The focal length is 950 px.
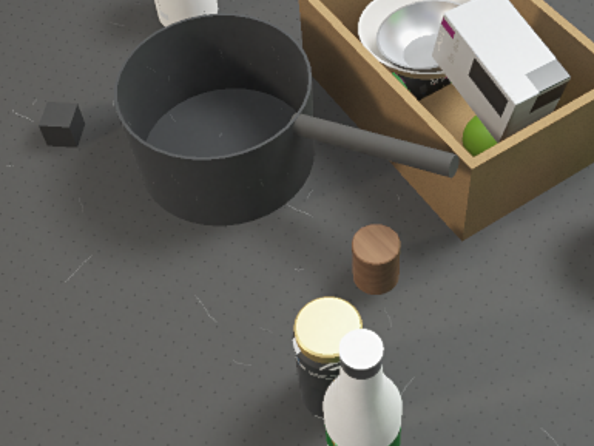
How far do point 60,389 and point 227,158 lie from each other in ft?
0.880

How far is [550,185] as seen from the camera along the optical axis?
0.993m

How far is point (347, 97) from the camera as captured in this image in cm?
104.9

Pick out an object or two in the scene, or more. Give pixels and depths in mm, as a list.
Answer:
- pot (229, 110): 1086 mm
- block (62, 124): 1049 mm
- bottle (363, 422): 697 mm
- jar (321, 346): 769 mm

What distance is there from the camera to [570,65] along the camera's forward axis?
0.988 meters

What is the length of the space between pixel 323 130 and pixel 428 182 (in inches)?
5.27

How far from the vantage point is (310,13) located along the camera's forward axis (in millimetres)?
1024

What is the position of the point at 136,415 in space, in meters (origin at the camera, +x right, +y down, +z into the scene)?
(-0.147, 0.177, 0.884)

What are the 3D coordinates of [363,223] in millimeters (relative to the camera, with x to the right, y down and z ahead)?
(69, 0, 990)

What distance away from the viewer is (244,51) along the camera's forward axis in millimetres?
1054

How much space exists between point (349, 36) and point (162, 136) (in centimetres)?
24.4

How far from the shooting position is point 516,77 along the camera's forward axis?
2.889 feet

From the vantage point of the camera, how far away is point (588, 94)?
91.2cm

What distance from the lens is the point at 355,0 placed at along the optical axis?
3.521ft

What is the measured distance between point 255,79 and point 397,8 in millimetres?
181
